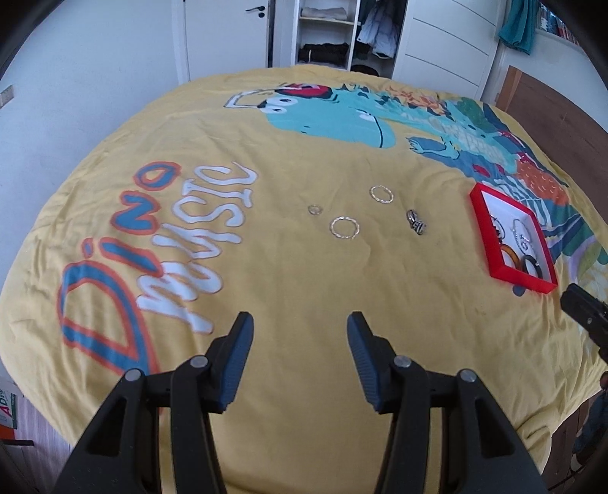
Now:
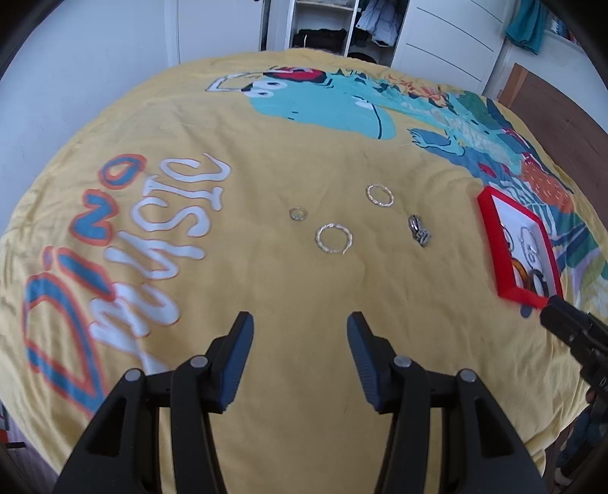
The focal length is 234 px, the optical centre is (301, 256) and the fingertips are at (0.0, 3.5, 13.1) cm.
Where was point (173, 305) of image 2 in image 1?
[217, 277]
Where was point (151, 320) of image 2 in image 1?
[197, 289]
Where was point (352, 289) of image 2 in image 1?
[361, 265]
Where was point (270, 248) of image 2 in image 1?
[294, 234]
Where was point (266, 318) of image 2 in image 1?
[294, 286]
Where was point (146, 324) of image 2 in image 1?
[194, 292]
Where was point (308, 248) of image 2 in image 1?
[324, 235]
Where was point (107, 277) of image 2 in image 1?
[155, 258]
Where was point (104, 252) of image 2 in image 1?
[151, 238]
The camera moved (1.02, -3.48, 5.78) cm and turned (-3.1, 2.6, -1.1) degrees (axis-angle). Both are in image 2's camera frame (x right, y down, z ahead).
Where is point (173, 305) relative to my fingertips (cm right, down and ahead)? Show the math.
Match in image 1: (217, 277)
Lens distortion: too large to triangulate
Depth: about 18.2 cm
Right of the camera: about -11.3 cm
Down from the camera: about 4.3 cm
From the fingertips = (right, down, depth) - fingertips = (-11.3, 4.3, 18.2) - (0.0, 3.5, 13.1) = (-11.3, 0.8, 5.1) cm
Between the fingers? no
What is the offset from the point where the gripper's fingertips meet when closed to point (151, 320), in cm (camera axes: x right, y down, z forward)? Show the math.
Match in image 1: (197, 289)
Lens distortion: too large to triangulate
Depth: about 16.7 cm
Right of the camera: about -13.0 cm
Down from the camera: about 5.5 cm
From the fingertips = (right, down, depth) - fingertips = (-13.0, 5.5, 16.7) - (0.0, 3.5, 13.1) = (-13.0, 2.0, 3.6) cm
Between the fingers? no
